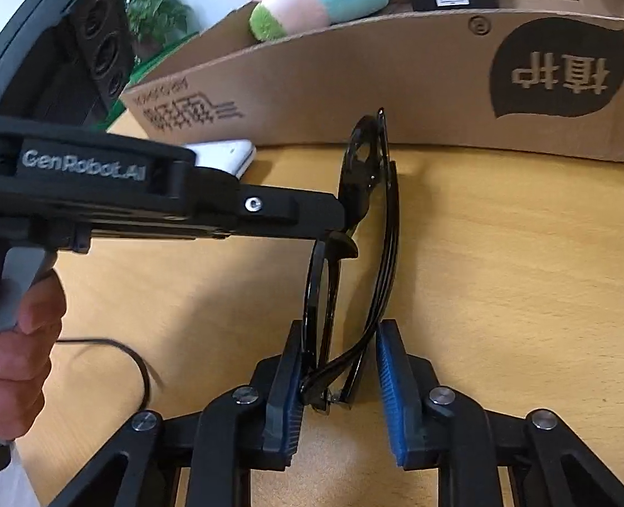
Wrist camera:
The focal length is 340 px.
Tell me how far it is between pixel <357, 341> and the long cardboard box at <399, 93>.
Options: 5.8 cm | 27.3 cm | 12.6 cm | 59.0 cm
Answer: 12.6 cm
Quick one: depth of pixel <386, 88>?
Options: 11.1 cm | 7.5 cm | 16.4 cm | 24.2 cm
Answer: 16.4 cm
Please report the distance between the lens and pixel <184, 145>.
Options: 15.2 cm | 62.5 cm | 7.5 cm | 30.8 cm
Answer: 30.8 cm
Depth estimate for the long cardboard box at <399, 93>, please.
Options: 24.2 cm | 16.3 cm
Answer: 16.3 cm
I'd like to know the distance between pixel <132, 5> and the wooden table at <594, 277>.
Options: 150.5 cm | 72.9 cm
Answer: 150.5 cm
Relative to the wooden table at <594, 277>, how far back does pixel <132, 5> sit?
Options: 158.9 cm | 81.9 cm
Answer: 81.9 cm
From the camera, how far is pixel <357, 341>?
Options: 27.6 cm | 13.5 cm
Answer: 13.5 cm
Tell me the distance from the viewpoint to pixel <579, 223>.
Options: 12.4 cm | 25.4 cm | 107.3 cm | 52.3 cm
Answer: 12.4 cm
